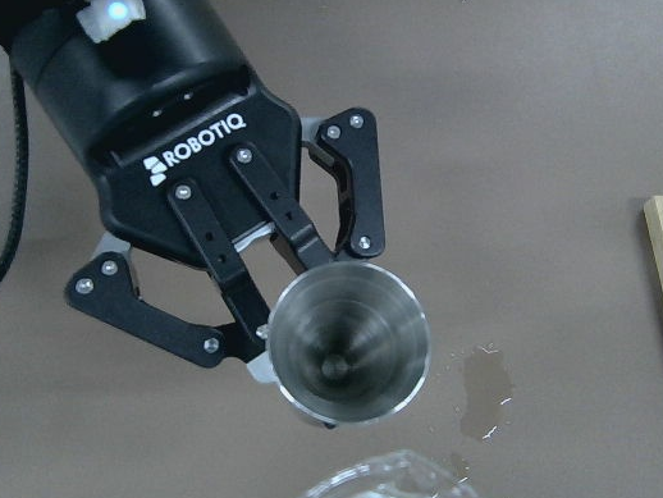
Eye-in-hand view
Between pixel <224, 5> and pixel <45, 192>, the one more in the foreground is pixel <45, 192>.
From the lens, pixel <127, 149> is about 0.219 metres away.
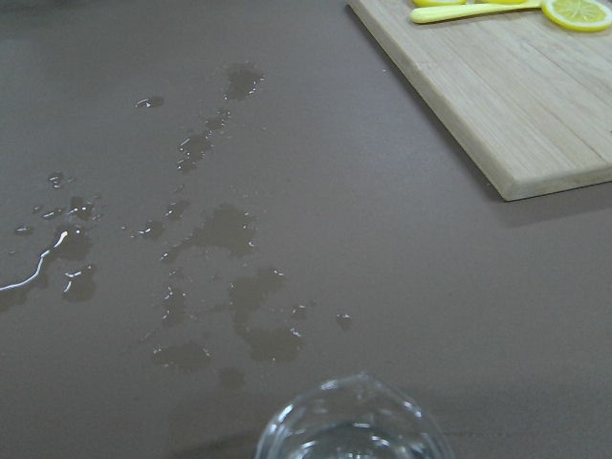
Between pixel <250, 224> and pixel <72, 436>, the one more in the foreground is pixel <72, 436>.
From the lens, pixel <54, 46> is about 0.431 metres away.
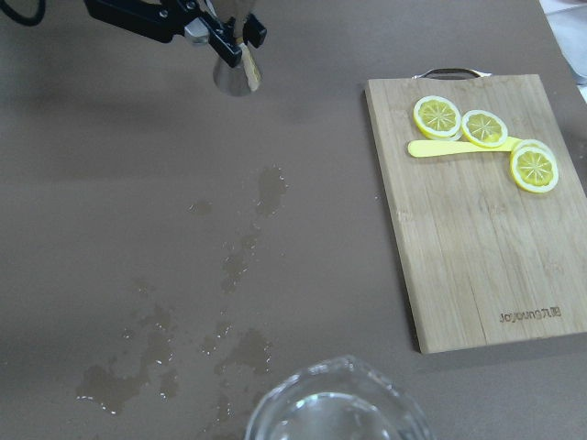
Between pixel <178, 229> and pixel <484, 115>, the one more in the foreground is pixel <178, 229>.
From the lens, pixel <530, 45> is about 0.604 metres away.
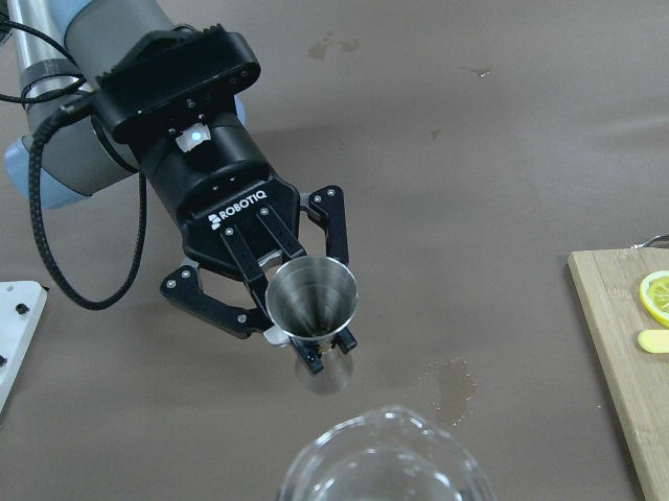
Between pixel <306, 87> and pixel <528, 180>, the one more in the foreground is pixel <528, 180>.
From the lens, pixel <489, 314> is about 0.480 metres away.
